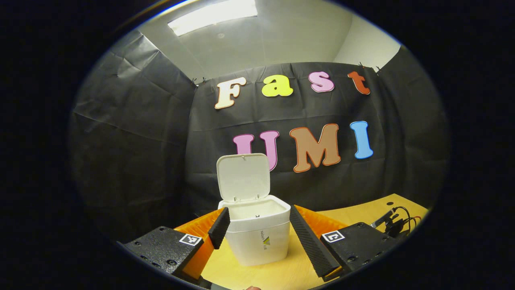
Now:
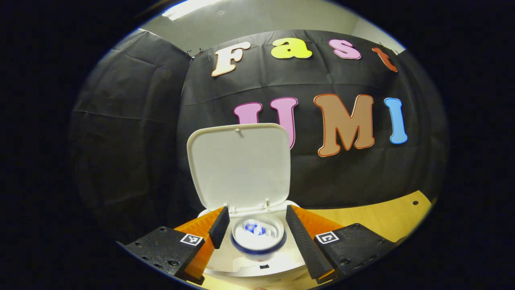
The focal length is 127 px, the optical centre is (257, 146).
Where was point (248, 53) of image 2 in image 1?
[244, 90]
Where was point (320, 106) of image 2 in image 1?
[294, 137]
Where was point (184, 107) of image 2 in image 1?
[192, 132]
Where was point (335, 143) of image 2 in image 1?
[306, 162]
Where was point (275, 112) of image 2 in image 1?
[263, 142]
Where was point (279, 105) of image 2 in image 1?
[266, 136]
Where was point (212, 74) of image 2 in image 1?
[215, 106]
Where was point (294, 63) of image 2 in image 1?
[278, 100]
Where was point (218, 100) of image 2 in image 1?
[220, 130]
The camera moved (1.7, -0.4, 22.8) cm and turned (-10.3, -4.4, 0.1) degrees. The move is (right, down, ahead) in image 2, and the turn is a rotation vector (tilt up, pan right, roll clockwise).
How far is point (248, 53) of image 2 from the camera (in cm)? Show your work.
Match in image 1: (244, 90)
Lens distortion: too large to triangulate
Depth ≈ 57.4 cm
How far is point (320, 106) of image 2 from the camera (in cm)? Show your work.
Match in image 1: (294, 137)
Lens distortion: too large to triangulate
Depth ≈ 45.9 cm
